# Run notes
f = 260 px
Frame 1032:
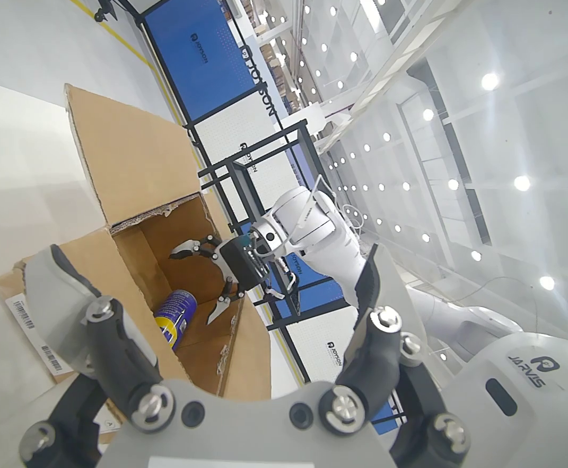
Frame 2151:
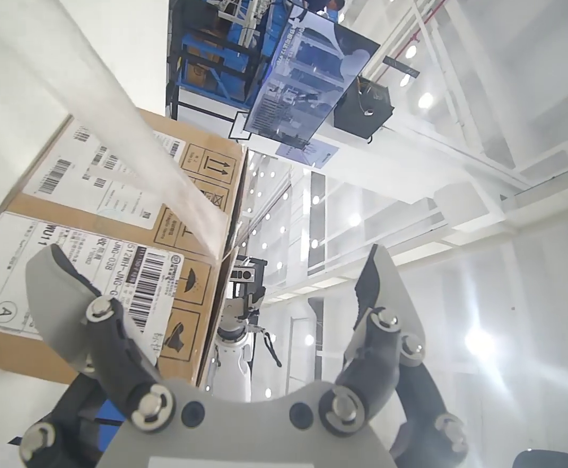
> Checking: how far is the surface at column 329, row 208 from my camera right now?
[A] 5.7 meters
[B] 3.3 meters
A
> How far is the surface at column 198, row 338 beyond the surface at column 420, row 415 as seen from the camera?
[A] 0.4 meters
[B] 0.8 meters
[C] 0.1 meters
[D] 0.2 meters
C
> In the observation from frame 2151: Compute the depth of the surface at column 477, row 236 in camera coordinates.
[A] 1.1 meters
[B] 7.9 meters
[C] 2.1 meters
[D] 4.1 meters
D
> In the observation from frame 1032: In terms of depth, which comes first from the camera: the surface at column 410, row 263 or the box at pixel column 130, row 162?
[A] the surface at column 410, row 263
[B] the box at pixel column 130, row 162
B
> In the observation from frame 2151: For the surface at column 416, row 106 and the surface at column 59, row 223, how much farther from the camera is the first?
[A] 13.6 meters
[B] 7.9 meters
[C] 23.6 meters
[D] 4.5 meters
D
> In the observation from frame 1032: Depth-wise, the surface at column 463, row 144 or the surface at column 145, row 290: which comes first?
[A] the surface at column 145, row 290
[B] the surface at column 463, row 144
A
